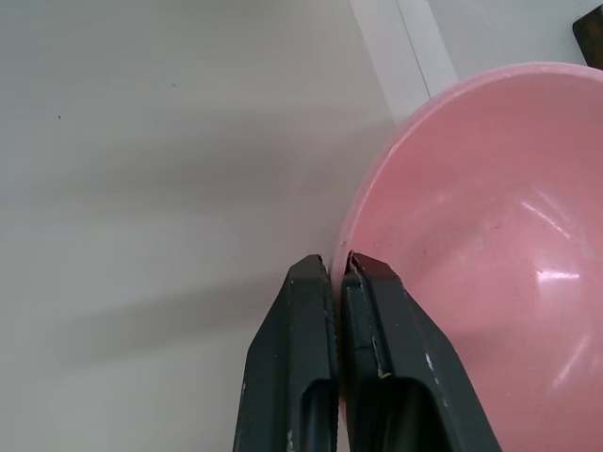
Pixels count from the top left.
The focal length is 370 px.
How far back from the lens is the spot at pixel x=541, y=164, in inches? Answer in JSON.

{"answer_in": 5.0}

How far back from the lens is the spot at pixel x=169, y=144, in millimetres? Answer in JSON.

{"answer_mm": 131}

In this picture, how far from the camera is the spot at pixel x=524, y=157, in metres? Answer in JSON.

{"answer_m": 0.123}

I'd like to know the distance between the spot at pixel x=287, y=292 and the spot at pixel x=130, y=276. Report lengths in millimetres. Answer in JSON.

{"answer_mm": 66}

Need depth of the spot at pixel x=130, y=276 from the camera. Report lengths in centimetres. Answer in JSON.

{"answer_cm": 11.6}

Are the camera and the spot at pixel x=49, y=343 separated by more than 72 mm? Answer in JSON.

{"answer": true}

